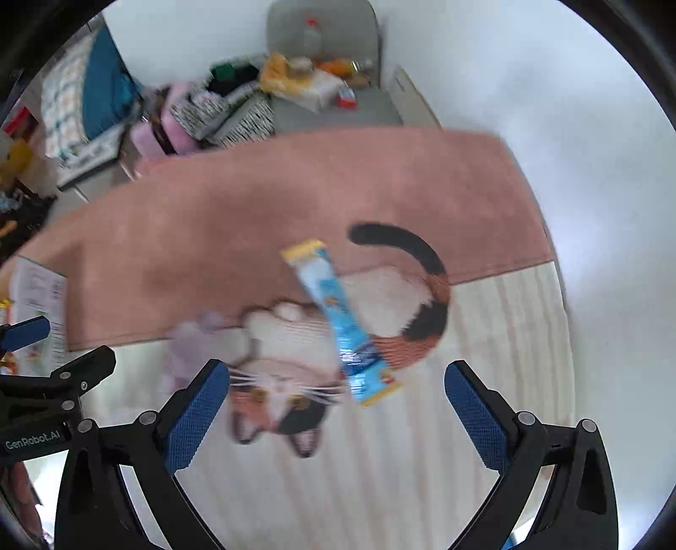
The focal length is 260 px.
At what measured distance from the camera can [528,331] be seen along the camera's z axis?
282 millimetres

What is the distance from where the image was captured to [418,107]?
593mm

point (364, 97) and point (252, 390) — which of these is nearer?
point (252, 390)

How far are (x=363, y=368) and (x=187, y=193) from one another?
11.69 inches

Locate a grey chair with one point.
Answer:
(338,38)

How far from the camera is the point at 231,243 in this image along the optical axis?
274 mm

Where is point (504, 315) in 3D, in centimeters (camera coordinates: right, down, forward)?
(21.7, 3.7, 28.4)

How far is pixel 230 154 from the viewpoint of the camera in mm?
299

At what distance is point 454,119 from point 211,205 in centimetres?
56.9

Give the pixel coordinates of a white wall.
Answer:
(527, 85)

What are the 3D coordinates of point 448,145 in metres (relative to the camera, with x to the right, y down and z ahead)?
(0.176, -0.222, 0.337)

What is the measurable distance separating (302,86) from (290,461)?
0.874 m

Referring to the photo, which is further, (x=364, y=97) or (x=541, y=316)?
(x=364, y=97)

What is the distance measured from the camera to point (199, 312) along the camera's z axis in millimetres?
255

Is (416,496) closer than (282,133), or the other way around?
(416,496)

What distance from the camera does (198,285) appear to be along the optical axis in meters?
0.261

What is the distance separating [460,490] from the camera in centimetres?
22.9

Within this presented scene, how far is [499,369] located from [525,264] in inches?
6.23

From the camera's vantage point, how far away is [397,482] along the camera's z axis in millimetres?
231
